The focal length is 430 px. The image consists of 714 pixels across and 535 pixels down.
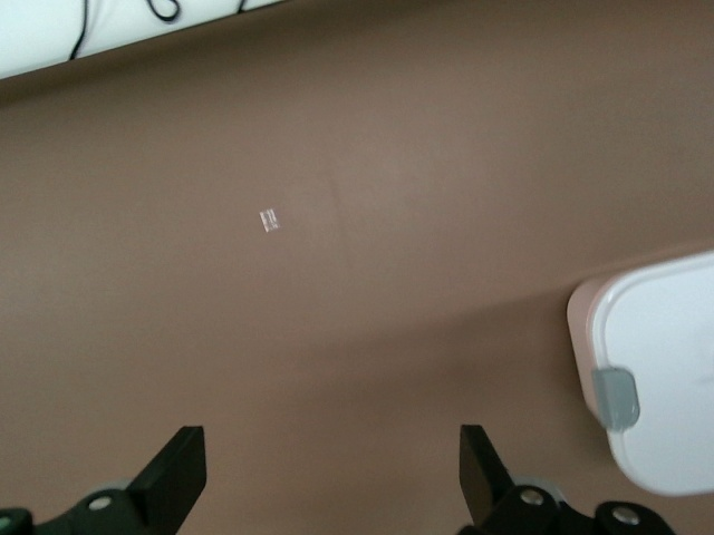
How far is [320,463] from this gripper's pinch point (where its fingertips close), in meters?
0.51

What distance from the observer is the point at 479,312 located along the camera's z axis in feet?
1.90

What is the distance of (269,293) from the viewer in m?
0.59

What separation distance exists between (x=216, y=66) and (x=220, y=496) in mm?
613

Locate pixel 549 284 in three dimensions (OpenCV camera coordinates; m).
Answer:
(0.248, 0.016, 0.566)

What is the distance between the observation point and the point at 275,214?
584 mm

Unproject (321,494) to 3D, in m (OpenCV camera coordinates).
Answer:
(-0.056, 0.324, 0.627)

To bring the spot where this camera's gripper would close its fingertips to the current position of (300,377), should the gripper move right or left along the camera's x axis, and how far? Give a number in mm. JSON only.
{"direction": "left", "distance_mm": 73}

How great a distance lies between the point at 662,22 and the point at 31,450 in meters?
1.04

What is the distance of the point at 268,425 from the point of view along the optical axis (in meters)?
0.62

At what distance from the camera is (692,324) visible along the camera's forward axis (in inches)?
16.38

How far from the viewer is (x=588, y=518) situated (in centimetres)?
10.3

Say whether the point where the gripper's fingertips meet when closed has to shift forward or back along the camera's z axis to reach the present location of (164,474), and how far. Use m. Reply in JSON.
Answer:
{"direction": "back", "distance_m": 0.044}

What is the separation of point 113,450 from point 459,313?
0.55 m

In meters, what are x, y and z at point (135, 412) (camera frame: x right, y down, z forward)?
(-0.330, 0.206, 0.629)

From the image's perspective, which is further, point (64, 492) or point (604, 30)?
point (64, 492)

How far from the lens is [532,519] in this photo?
3.79 inches

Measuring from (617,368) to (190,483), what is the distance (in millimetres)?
417

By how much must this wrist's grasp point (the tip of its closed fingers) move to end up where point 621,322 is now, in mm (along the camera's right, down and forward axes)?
(266, -13, 255)

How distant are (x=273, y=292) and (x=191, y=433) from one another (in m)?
0.46

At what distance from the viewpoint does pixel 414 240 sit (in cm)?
57.4

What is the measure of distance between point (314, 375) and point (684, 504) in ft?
1.73

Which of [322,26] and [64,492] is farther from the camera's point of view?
[64,492]

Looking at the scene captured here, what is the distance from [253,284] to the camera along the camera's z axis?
1.955ft

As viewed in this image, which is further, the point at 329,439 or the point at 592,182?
the point at 329,439
